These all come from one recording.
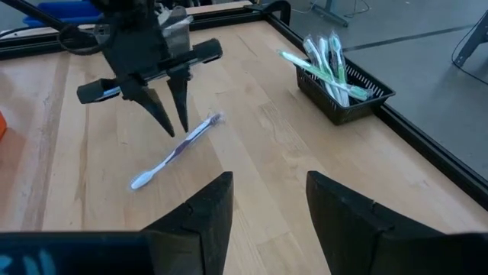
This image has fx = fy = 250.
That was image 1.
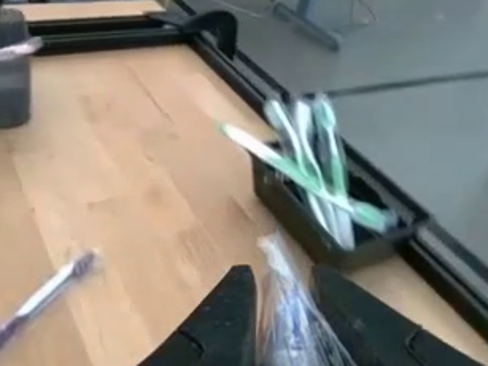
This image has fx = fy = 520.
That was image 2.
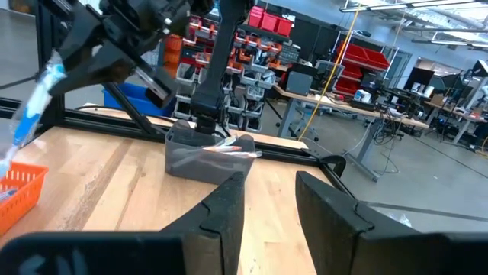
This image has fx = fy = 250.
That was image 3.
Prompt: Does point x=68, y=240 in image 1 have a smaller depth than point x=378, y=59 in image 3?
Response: yes

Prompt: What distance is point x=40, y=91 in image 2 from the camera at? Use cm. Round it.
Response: 62

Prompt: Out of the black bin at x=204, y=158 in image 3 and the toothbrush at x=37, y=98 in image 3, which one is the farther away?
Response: black bin

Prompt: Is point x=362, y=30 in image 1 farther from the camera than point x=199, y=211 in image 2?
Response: yes

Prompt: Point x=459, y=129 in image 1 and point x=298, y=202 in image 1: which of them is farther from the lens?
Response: point x=459, y=129 in image 1

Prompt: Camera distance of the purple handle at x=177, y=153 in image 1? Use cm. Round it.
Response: 38

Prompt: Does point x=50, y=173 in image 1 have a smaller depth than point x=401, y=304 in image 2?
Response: yes

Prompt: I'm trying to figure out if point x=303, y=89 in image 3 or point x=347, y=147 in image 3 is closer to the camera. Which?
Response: point x=303, y=89 in image 3

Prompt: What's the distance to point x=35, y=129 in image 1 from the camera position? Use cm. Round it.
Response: 42

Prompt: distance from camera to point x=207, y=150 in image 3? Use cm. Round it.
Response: 52

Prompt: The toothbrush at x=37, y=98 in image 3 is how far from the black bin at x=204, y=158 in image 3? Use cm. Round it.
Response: 32

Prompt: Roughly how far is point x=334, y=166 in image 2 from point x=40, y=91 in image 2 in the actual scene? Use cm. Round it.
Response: 37

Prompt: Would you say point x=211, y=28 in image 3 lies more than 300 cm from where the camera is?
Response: no

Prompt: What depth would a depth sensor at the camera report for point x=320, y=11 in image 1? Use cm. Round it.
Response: 307

